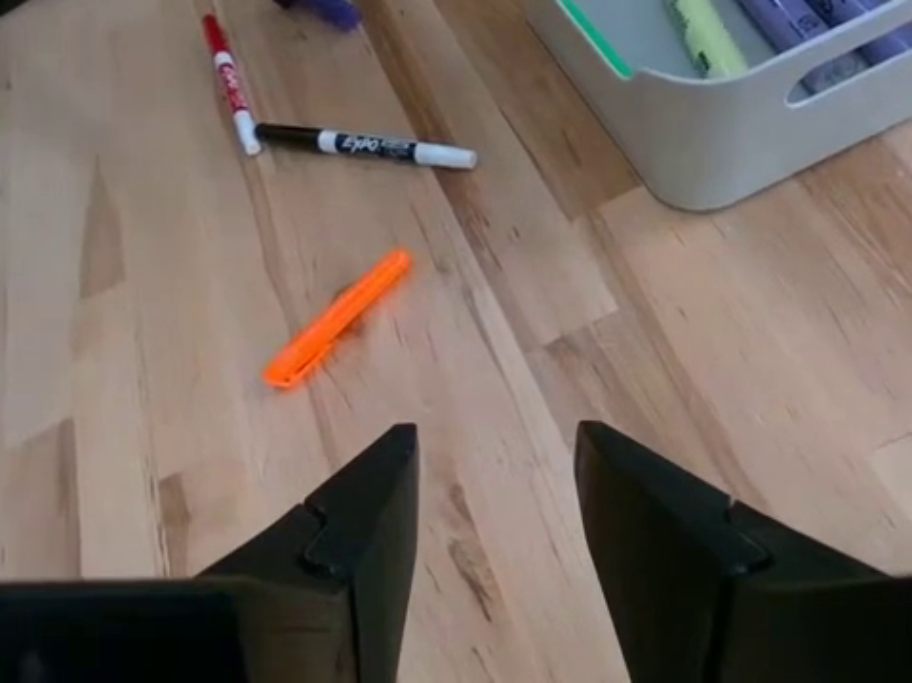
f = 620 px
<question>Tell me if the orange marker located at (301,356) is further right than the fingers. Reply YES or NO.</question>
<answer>NO</answer>
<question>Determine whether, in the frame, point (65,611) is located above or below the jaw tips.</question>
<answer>below</answer>
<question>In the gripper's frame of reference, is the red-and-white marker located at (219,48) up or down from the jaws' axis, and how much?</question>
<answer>9.4 cm up</answer>
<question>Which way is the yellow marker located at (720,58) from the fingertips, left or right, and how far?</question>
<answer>10.9 cm to the right</answer>
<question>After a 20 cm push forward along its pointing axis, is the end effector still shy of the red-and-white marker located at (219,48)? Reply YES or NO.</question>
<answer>YES</answer>
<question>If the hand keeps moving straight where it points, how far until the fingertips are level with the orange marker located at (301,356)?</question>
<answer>~16.2 cm</answer>
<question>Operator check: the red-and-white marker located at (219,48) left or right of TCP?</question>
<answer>left</answer>
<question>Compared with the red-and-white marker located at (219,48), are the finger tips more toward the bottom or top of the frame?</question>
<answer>bottom</answer>
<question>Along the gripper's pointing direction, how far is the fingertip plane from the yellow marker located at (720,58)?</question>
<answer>~19.6 cm</answer>
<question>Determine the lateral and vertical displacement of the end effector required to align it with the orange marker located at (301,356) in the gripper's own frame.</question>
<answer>7.5 cm to the left and 4.9 cm down</answer>
